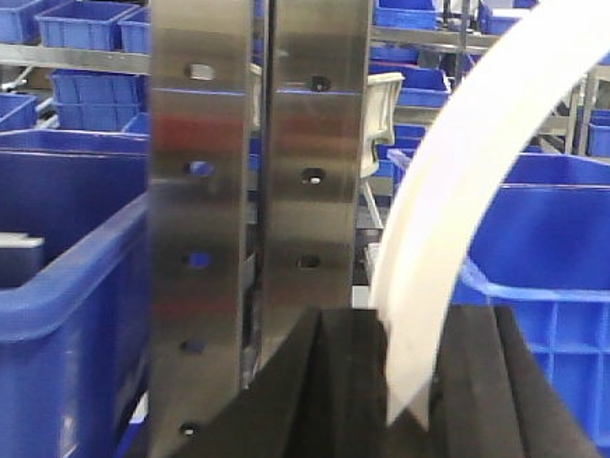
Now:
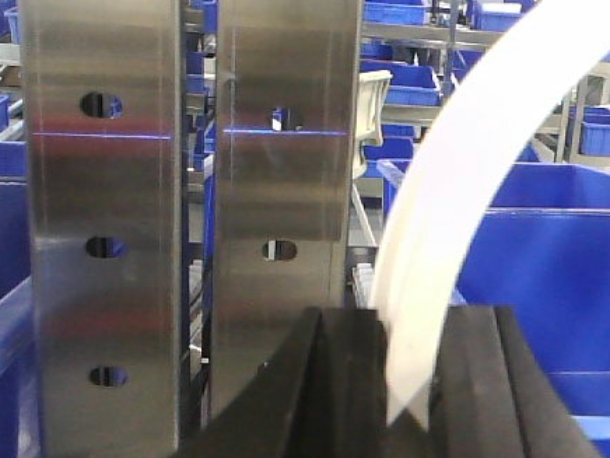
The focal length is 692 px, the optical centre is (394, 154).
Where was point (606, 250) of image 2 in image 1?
[583, 218]
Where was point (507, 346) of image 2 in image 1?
on the gripper
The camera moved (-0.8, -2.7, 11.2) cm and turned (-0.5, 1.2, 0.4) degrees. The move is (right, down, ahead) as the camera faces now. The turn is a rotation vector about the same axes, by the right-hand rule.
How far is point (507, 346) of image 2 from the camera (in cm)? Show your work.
Match in image 1: it moves with the camera, so can't triangulate
Estimated depth ≈ 10.1 cm
